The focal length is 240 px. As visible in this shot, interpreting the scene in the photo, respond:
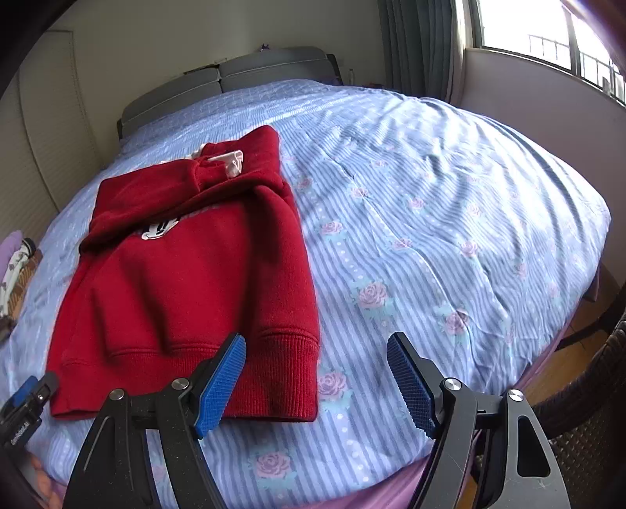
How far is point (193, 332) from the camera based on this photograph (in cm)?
14.9

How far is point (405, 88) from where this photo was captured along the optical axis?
1.570m

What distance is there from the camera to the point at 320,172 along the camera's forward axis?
0.944 feet

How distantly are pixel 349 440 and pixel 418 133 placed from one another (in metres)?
0.458

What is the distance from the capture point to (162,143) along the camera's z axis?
0.625 metres

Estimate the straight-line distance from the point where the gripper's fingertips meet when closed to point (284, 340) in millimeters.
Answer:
19

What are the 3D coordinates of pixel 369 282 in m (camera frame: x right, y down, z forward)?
(0.040, 0.010, 0.178)

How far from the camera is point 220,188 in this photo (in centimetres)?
24.8

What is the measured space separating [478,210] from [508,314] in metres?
0.125

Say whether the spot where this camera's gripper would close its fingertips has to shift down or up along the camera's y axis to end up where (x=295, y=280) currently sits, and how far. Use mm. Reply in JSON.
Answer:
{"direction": "up", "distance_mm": 29}

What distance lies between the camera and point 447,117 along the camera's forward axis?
1.417 feet

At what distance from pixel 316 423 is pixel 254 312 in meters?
0.083

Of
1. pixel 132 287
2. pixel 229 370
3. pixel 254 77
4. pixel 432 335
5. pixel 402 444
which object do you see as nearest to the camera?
pixel 229 370

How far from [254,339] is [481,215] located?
25.1 cm

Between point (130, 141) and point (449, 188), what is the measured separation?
1.860 m

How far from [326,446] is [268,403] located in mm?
48

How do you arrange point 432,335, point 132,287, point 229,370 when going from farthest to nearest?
point 132,287 > point 432,335 > point 229,370

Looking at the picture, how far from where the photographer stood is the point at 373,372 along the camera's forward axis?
144mm

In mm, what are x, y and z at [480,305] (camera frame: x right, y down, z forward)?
(131, 29, 158)

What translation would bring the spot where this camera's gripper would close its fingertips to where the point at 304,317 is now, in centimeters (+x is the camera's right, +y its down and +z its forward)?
(-0.8, -0.8, 1.1)

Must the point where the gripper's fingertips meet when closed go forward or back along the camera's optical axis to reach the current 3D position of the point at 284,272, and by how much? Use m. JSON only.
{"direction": "forward", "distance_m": 0.032}

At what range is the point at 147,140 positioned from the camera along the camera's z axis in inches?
39.59

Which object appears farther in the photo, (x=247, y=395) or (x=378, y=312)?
(x=378, y=312)

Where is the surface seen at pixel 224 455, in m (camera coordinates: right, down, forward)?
(-0.059, 0.120, 0.113)

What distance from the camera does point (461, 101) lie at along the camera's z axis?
1.173 meters

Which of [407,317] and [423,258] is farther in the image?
[423,258]

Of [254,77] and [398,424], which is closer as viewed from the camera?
[398,424]
